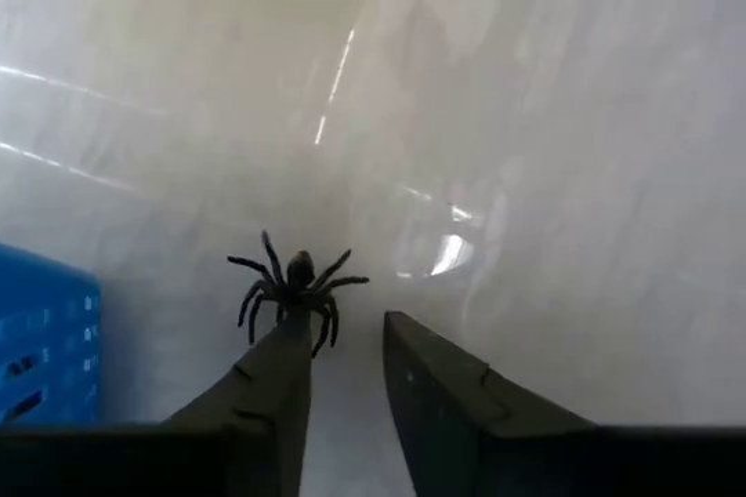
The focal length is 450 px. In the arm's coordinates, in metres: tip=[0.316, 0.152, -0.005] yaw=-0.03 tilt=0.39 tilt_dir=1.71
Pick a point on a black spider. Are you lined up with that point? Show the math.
Black spider: pixel (293, 282)
Where the gripper would land: (349, 330)
Offset right in the picture ~ -0.013 m
Offset up in the picture ~ 0.012 m
Picture right, in the arm's axes = (cos(yaw), sin(yaw)) = (cos(-0.03), sin(-0.03)) = (1.000, -0.030)
Picture up, in the arm's axes = (-sin(yaw), cos(yaw)) = (0.030, 1.000)
Move = offset right * picture right + offset up * picture up = -0.013 * (1.000, -0.030) + 0.012 * (0.030, 1.000) = (-0.013, 0.012) m
Goal = tip + move = (0.316, 0.152) + (-0.013, 0.012) = (0.303, 0.164) m
Length of the move = sqrt((-0.013)**2 + 0.012**2) = 0.018 m
Lined up (within 0.02 m)? 0.018 < 0.02, so yes
